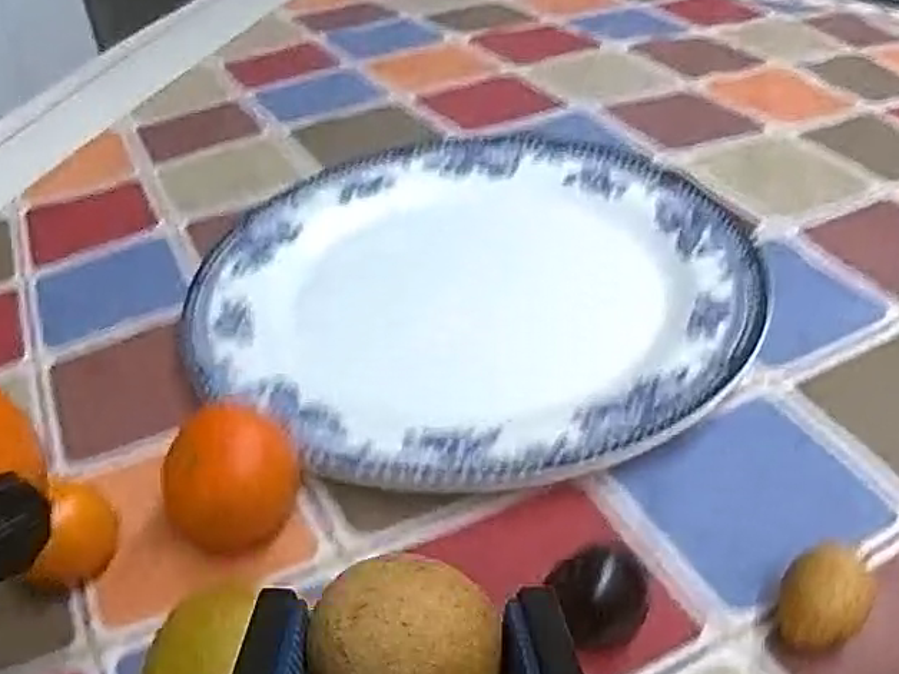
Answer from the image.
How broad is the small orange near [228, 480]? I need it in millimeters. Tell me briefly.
Maybe 38 millimetres.
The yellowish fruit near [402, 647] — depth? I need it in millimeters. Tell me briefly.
Maybe 107 millimetres.
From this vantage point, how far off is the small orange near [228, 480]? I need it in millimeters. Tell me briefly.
About 234 millimetres.
